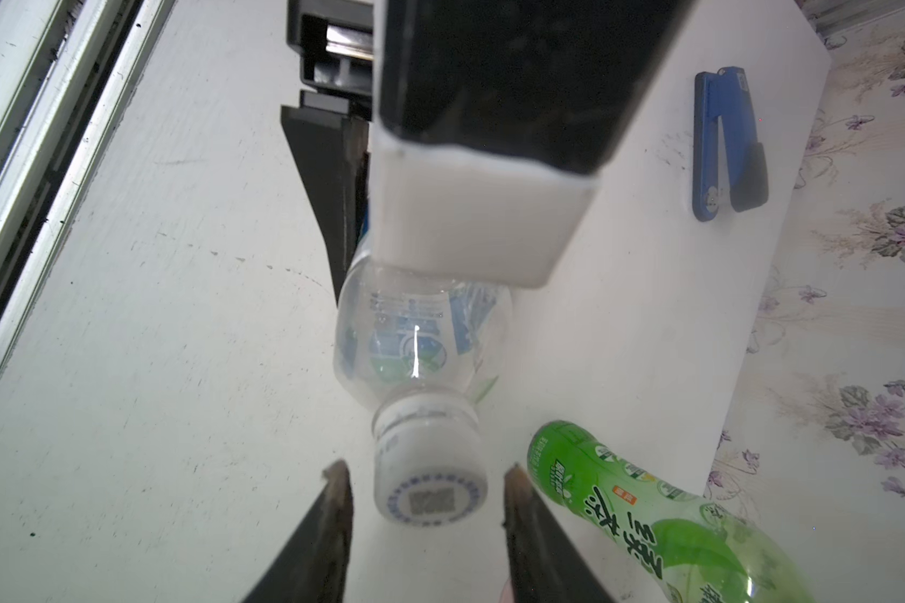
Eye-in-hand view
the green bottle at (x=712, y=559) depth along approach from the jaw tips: 6.3 cm
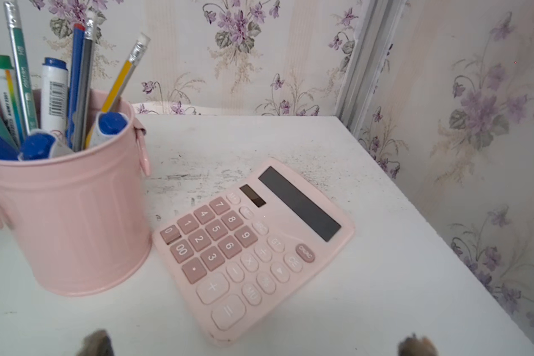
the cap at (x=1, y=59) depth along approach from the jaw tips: 13.9 cm
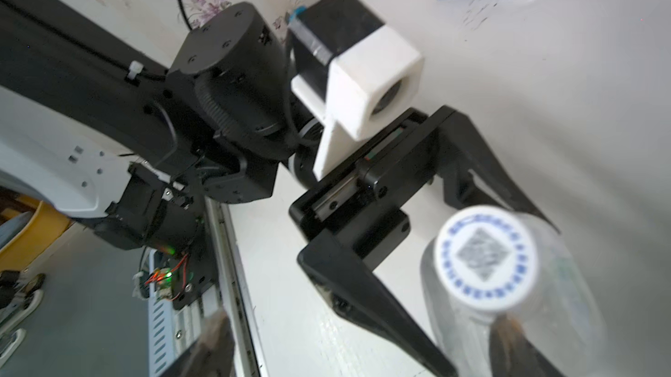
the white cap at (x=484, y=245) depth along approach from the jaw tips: 0.9 cm
